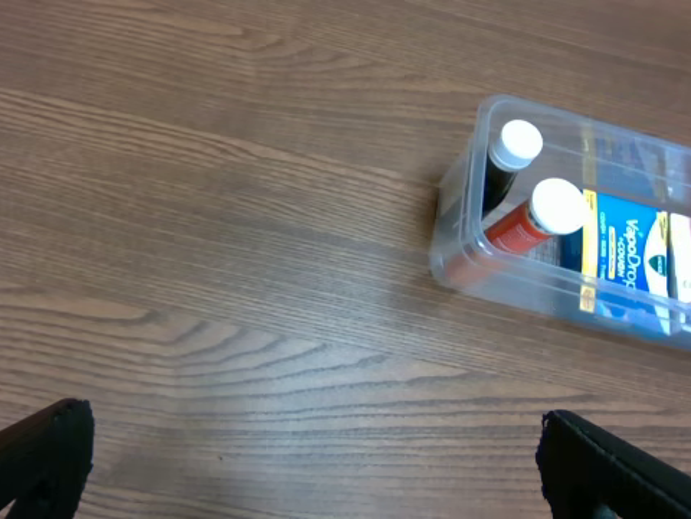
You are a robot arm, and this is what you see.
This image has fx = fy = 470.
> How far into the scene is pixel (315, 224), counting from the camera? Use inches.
15in
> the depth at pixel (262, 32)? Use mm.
444mm
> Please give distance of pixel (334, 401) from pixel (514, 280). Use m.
0.16m
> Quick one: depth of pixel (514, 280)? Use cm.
35cm
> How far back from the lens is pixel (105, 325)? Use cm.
33cm
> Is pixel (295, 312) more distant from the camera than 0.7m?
nope
